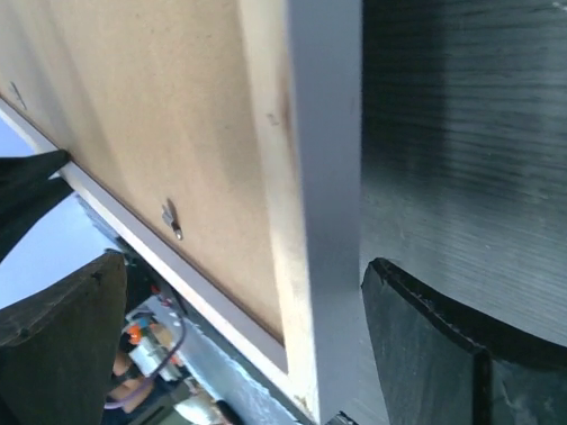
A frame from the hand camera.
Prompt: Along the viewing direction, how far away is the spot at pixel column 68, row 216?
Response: 93.4 centimetres.

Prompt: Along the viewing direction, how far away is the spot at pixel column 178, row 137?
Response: 16.9 centimetres.

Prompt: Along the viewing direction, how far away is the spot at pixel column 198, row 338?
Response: 73.0 centimetres.

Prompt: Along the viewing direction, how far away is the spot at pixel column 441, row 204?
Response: 16.0 centimetres.

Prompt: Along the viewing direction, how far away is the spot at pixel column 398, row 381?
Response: 11.5 centimetres.

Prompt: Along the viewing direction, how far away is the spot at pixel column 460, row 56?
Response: 12.2 centimetres.

